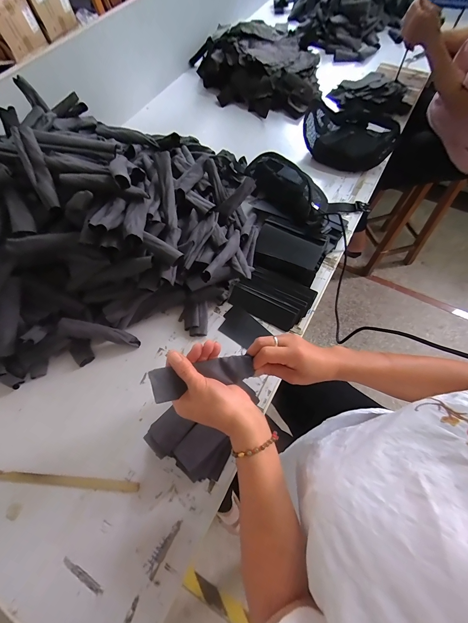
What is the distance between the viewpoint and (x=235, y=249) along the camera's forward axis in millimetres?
589

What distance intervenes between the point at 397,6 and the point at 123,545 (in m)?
2.123

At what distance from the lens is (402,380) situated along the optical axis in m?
0.397

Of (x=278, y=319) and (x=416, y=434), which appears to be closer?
(x=416, y=434)

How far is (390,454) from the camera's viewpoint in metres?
0.255

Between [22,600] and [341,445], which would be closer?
[341,445]

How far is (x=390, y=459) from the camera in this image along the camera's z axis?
0.824ft

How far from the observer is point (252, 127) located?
3.208 ft

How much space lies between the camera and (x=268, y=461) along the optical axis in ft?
1.057

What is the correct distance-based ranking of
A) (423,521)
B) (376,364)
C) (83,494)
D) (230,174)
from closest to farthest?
(423,521)
(376,364)
(83,494)
(230,174)

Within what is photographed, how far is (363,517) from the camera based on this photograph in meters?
0.217

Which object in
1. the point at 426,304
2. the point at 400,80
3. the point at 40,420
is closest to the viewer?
the point at 40,420

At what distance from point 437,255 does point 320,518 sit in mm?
1885

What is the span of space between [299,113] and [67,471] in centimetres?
118.7

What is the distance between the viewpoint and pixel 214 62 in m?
0.991

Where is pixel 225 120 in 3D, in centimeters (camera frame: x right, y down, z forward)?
(-3.2, -71.0, 101.1)

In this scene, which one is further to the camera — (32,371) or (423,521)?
(32,371)

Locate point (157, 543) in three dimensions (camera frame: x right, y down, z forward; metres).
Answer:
(-0.124, 0.376, 0.439)

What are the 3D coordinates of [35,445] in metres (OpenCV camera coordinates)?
(-0.366, 0.249, 0.502)

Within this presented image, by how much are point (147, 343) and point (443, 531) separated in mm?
533

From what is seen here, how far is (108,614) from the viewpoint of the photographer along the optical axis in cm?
40.2

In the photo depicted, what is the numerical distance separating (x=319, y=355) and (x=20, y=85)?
29.40 inches

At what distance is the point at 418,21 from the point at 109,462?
57.03 inches
